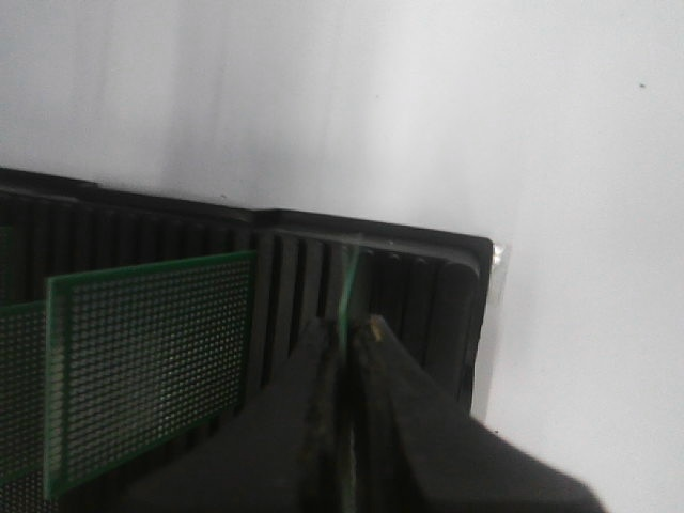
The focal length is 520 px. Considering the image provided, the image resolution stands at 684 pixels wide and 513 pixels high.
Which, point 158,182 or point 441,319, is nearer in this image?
point 441,319

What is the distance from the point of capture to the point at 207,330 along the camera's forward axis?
184 millimetres

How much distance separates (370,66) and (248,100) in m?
0.06

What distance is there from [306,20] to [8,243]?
0.510ft

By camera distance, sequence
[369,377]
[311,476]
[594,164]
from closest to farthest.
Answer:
[311,476] < [369,377] < [594,164]

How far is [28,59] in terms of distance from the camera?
25.6 cm

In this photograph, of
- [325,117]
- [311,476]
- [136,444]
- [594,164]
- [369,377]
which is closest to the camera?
[311,476]

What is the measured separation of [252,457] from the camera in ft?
0.21

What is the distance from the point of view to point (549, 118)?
0.682 ft

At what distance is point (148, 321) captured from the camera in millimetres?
161

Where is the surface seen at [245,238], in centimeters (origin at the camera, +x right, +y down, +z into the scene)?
(-3.7, 0.2, 19.8)

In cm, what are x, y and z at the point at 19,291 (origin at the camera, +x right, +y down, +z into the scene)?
(-13.4, 2.4, 21.9)

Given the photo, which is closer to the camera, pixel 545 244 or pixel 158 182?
pixel 545 244

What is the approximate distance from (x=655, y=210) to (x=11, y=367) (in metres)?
0.24

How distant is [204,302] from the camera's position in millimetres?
180

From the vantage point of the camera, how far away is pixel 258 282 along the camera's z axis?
0.20 meters

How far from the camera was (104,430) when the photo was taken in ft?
0.51

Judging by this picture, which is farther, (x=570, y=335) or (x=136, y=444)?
(x=570, y=335)

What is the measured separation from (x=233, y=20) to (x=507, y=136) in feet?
0.43

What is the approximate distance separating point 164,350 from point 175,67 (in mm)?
136

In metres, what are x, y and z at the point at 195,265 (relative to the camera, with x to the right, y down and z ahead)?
(-0.049, 0.011, 0.173)

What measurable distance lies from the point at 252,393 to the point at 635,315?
15.0cm

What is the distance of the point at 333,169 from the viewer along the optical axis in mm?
226
